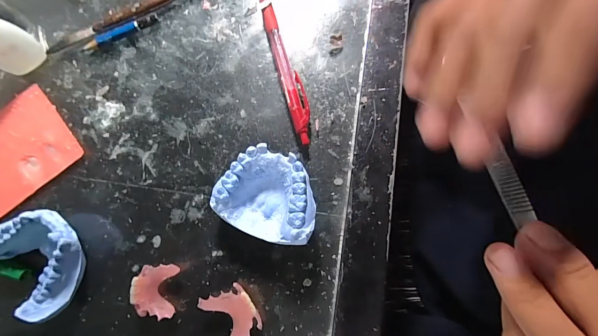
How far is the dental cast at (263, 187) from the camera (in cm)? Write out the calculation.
Opposite edges: (209, 201), (315, 202)
True size parallel to the image plane: about 7.4 cm
Size in the image = sqrt((315 - 209)^2 + (202 - 201)^2) = 106 px
Focal length: about 300 px
Depth = focal length * true size / size in the image = 300 * 7.4 / 106 = 20.9 cm
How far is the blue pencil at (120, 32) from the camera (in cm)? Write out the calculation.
Opposite edges: (82, 48), (157, 17)
True size parallel to the image plane: about 6.8 cm
Size in the image = sqrt((157 - 82)^2 + (48 - 17)^2) = 81 px
Depth = focal length * true size / size in the image = 300 * 6.8 / 81 = 25.2 cm
